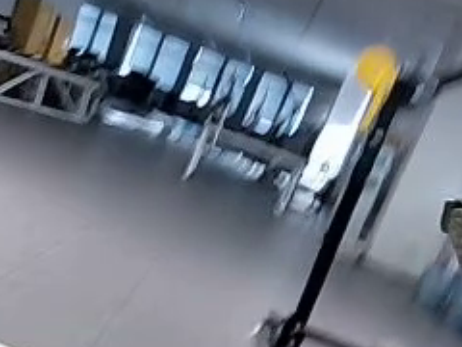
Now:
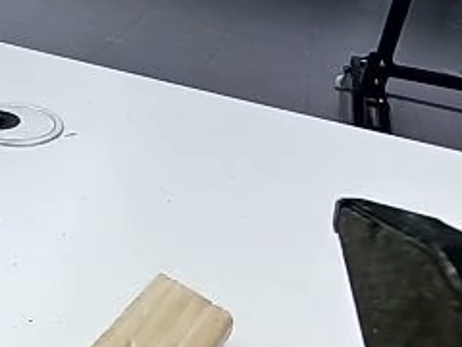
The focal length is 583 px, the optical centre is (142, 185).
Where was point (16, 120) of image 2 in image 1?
out of view
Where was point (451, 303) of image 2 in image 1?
on the gripper
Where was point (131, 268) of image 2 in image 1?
out of view
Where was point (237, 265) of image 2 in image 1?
out of view
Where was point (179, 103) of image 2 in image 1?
out of view
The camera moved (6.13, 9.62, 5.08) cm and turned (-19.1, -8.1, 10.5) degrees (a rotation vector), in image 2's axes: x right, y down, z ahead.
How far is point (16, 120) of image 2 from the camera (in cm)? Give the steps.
Same point in image 1: out of view, so can't triangulate
Depth ~ 38.7 cm
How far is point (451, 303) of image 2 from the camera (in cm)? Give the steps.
Same point in image 1: it moves with the camera, so can't triangulate
Depth ~ 6.7 cm
